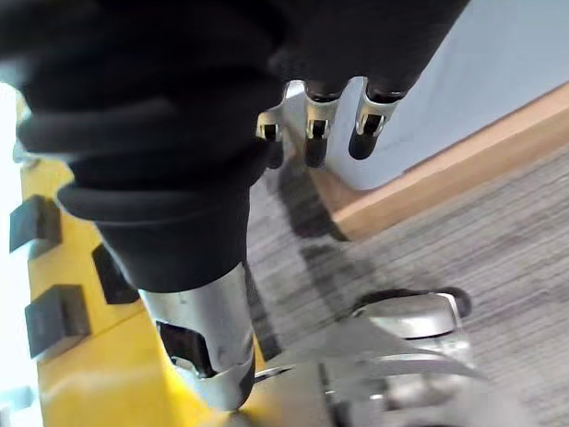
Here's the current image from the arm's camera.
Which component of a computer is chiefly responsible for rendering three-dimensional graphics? The graphics processing unit (GPU)
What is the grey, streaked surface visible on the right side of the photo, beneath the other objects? It appears to be a floor with a grey, carpet-like covering.
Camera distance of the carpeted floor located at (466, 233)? 53.4cm.
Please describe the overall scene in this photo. Black and silver robotic parts, including finger-like tips, extend across the view from above. On the left, several dark blocks rest on a yellow surface, while a pale panel with a wooden edge is at the upper right. A grey, streaked floor lies below, with a blurred silver and white mechanical object near the bottom.
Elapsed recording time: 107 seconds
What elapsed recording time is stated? 107 seconds
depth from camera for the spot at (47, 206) 59.8cm.
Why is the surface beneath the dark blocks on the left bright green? The surface beneath the dark blocks is yellow, not green.
